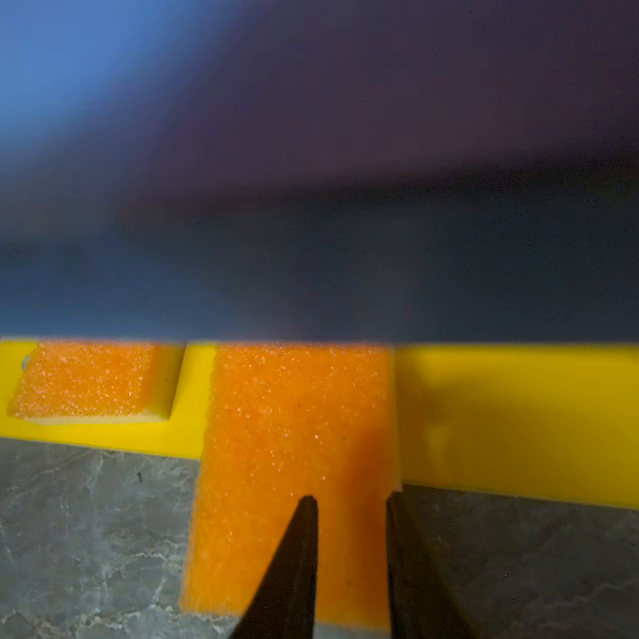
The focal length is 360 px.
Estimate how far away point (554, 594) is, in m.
0.114
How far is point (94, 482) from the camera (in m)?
0.169
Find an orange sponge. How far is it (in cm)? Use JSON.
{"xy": [297, 437], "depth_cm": 12.3}
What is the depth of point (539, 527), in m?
0.122
